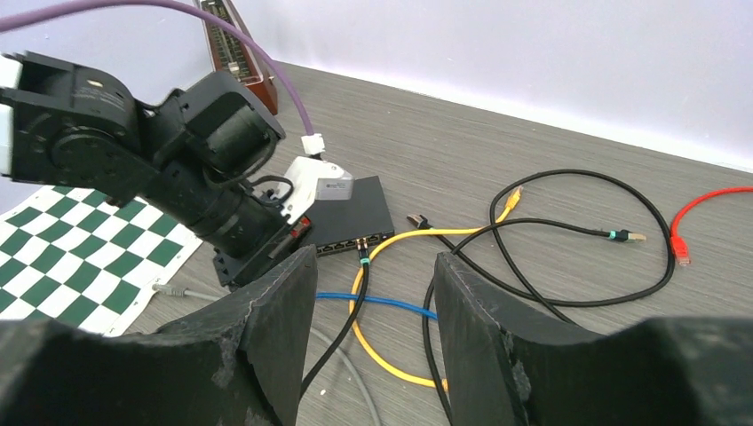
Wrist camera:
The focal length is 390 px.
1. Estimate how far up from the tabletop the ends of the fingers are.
281 millimeters.
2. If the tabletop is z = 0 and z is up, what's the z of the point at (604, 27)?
150 millimeters.
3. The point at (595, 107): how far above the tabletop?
34 millimeters.
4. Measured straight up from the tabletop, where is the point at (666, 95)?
74 millimeters.
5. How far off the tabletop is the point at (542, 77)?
64 millimeters.
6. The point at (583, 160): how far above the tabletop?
0 millimeters.
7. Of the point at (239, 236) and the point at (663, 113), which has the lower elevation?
The point at (663, 113).
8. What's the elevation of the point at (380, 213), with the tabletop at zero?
22 millimeters.
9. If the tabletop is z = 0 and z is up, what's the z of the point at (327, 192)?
150 millimeters.
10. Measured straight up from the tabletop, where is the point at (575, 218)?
0 millimeters.
